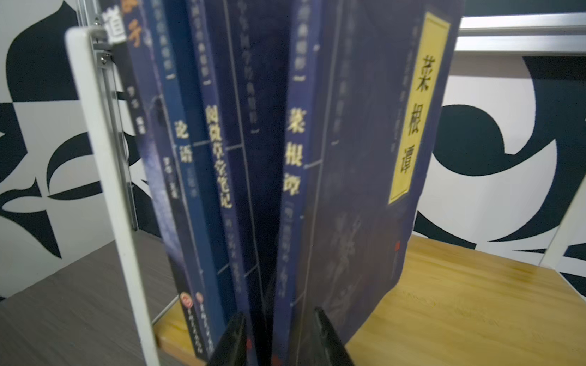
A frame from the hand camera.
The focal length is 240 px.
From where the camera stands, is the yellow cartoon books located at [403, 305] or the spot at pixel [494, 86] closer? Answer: Not visible
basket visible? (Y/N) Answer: N
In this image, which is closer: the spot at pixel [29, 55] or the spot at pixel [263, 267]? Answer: The spot at pixel [263, 267]
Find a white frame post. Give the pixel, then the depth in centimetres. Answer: [110, 189], 10.3 centimeters
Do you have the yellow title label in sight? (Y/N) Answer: Y
